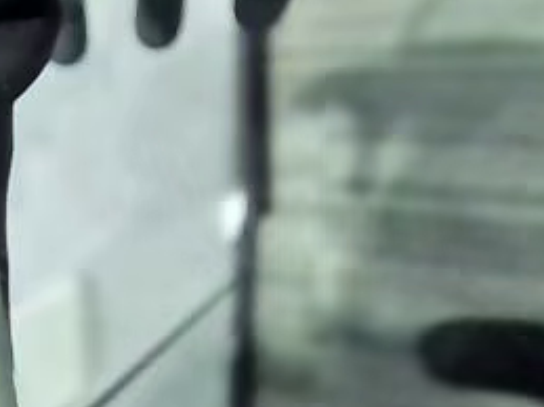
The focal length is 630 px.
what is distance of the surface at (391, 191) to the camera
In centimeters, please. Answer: 68.7
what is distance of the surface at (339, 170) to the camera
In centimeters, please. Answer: 69.5
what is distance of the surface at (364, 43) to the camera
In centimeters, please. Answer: 66.2
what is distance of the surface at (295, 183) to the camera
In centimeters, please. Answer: 71.1
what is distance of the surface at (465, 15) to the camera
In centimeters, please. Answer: 63.8
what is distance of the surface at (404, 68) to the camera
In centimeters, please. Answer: 65.9
